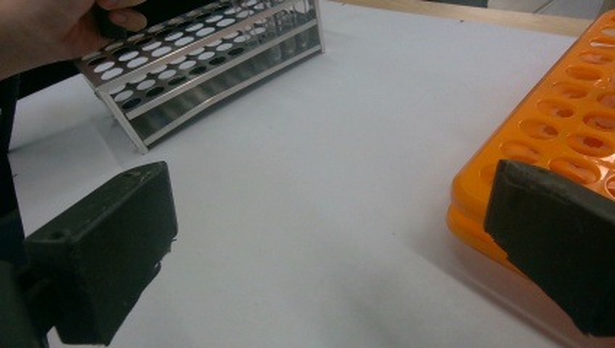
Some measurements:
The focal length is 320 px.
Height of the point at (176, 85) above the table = 4.4 centimetres
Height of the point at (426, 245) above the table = 0.0 centimetres
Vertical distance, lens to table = 17.0 centimetres
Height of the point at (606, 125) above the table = 4.7 centimetres
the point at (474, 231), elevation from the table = 2.3 centimetres
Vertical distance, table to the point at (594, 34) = 4.8 centimetres
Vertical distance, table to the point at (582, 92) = 4.8 centimetres
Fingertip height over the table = 8.6 centimetres
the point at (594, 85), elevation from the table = 4.9 centimetres
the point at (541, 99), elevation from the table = 4.9 centimetres
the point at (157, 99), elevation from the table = 4.2 centimetres
